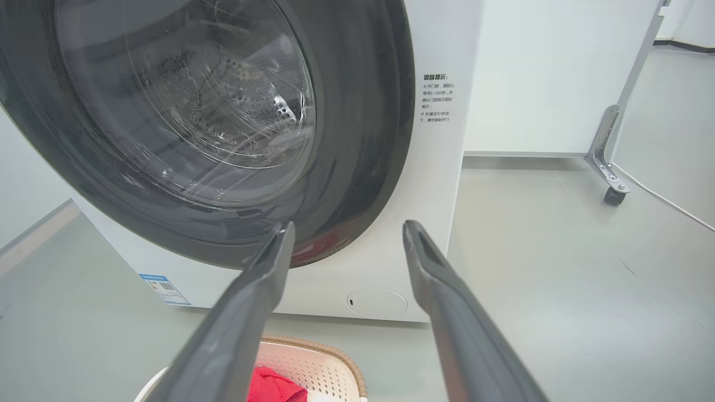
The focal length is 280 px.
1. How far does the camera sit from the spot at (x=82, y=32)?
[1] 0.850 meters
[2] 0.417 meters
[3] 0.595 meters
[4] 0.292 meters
4
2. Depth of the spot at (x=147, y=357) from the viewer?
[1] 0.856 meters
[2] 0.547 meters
2
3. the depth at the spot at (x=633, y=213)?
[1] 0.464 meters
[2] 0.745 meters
2
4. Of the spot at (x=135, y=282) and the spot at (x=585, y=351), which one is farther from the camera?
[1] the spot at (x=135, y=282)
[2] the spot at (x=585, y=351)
1
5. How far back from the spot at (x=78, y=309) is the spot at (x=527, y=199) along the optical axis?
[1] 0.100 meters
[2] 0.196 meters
2
